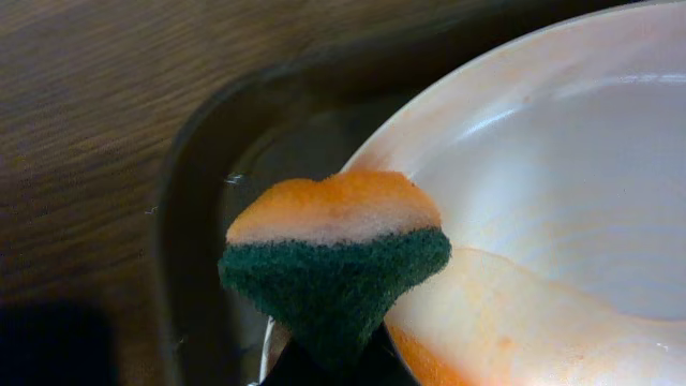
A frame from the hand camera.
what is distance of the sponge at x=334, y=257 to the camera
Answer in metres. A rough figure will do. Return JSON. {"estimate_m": 0.07}
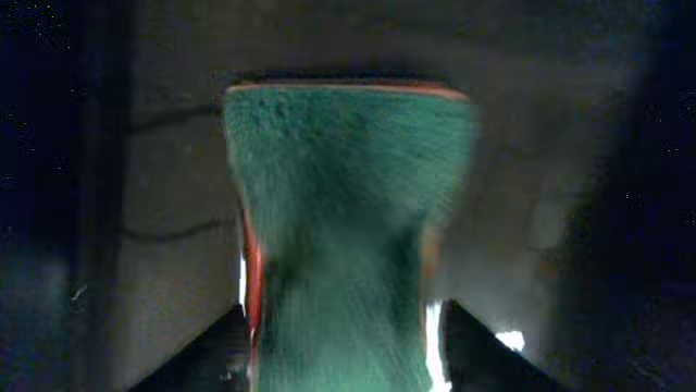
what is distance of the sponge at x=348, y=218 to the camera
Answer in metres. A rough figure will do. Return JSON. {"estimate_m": 0.10}
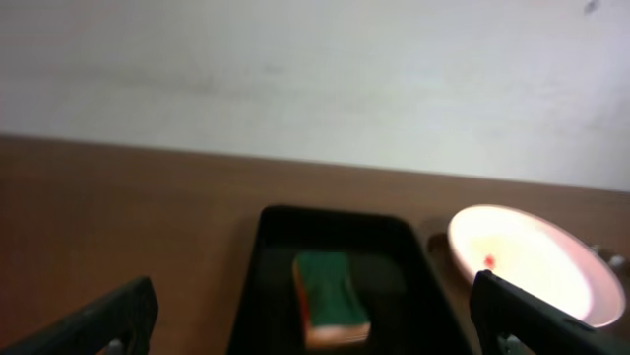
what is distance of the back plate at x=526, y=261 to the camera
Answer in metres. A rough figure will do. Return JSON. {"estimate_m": 0.41}
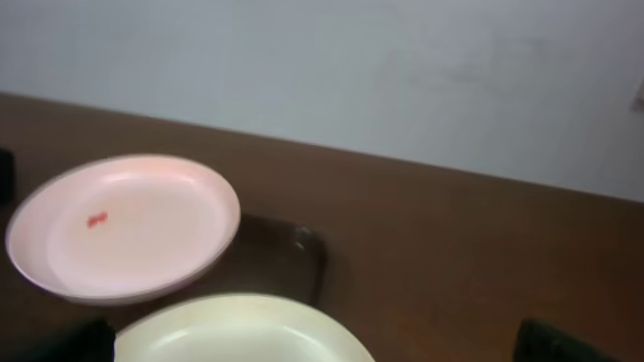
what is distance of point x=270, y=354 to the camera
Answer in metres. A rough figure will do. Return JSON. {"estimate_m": 0.28}
